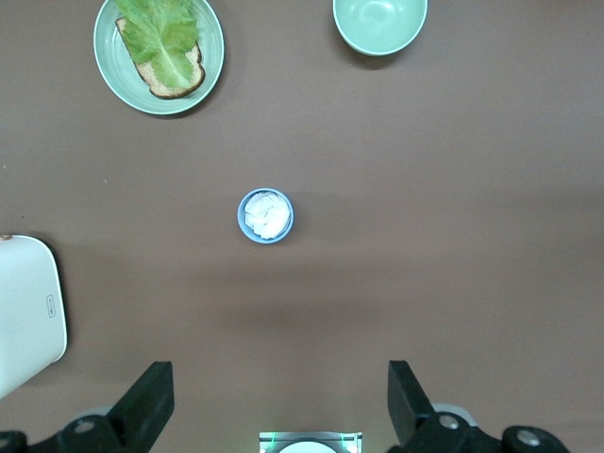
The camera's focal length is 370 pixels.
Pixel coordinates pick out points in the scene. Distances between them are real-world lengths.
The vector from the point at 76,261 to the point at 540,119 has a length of 82.3 cm.
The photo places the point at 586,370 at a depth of 66.6 cm.
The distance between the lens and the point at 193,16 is 55.6 cm.
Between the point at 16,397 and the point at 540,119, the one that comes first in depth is the point at 540,119.
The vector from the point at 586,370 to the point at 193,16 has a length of 90.9 cm.
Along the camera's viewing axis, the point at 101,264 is 63.9 cm out.
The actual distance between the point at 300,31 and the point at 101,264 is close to 51.7 cm.
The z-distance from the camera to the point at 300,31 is 57.4 cm.
